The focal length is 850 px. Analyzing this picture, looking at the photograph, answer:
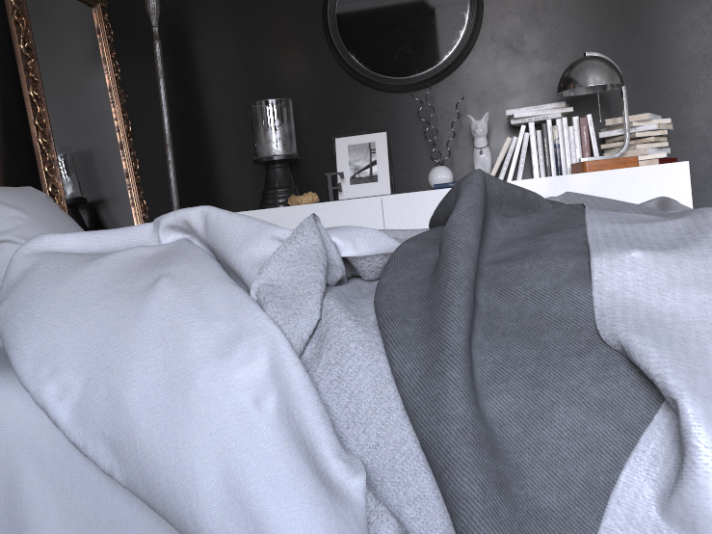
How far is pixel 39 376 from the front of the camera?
1.25 metres

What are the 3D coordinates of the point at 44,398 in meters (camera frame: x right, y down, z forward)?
(-0.45, 0.19, 1.23)

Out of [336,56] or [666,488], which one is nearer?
[666,488]

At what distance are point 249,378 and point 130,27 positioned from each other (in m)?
4.36

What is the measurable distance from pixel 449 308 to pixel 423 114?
156 inches

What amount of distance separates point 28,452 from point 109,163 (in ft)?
10.8

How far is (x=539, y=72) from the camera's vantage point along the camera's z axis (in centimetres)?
482

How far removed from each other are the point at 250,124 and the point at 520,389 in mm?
4071

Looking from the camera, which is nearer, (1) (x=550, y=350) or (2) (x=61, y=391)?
(1) (x=550, y=350)

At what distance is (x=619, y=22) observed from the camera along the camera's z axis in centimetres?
472

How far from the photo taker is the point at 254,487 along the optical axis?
1035 mm

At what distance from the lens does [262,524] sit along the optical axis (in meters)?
1.01

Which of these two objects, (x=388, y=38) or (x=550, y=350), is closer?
(x=550, y=350)

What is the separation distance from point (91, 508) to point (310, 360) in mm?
398

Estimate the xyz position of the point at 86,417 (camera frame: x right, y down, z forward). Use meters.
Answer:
(-0.38, 0.21, 1.20)

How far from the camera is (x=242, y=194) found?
203 inches

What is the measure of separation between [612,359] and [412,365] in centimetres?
24

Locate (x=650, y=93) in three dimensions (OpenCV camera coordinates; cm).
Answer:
(161, -95, 472)

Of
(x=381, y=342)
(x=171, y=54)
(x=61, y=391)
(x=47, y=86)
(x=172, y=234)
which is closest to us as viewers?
(x=381, y=342)

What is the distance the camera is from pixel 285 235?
4.68ft

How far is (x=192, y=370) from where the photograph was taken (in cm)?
116

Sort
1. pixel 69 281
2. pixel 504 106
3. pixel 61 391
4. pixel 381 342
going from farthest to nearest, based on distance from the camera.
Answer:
pixel 504 106
pixel 69 281
pixel 61 391
pixel 381 342

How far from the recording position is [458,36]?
4850 millimetres
